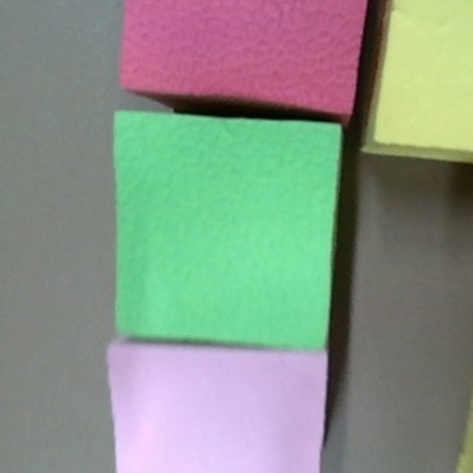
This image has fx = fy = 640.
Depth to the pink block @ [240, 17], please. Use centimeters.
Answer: About 15.7cm.
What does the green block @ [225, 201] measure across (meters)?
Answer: About 0.057m.
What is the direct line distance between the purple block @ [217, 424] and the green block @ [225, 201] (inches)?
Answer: About 2.4in.
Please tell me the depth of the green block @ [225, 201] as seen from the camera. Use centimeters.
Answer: About 16.6cm.
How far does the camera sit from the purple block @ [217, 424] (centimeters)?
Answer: About 18.1cm.
